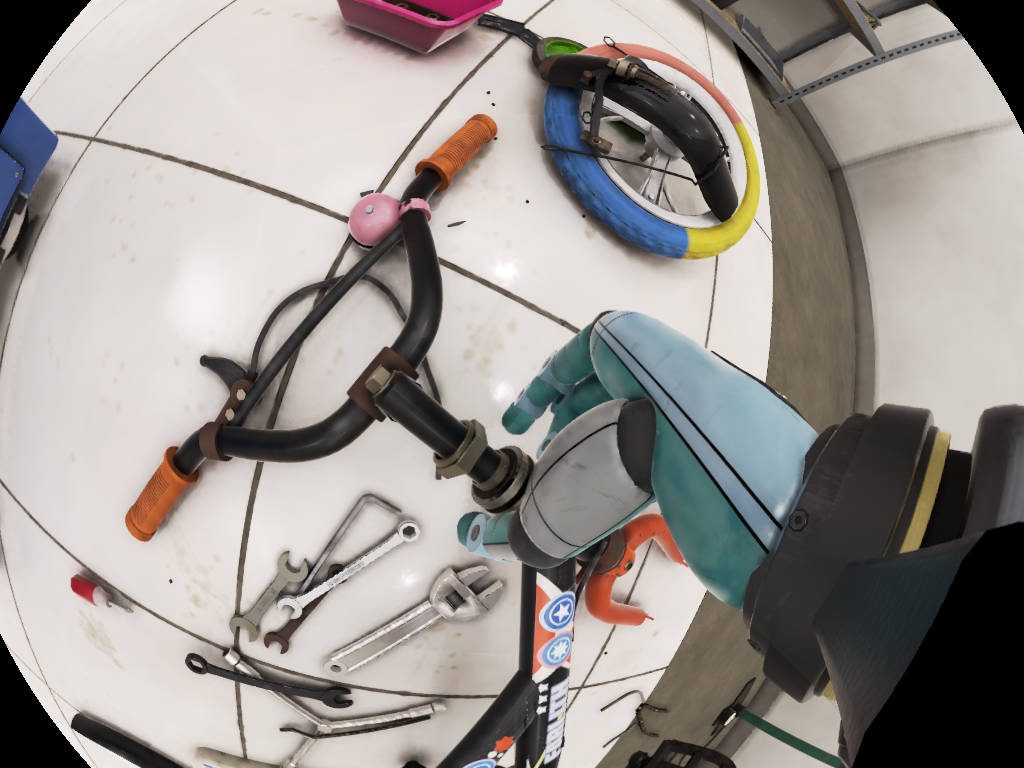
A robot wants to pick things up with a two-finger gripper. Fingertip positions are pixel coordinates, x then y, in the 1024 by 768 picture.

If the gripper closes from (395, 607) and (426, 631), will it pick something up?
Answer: Yes

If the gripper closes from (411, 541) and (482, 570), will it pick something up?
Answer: No

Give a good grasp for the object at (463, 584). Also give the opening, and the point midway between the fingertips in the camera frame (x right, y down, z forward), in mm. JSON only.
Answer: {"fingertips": [[384, 611], [419, 637]], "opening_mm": 45, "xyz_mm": [-95, 209, 236]}

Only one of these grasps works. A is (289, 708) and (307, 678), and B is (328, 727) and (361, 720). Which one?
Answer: A

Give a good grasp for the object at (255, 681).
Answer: [[281, 707], [329, 710]]

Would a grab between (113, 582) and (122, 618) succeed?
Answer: Yes

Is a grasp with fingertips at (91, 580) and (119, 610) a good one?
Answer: No

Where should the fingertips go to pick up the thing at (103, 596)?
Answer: [[101, 579], [109, 611]]

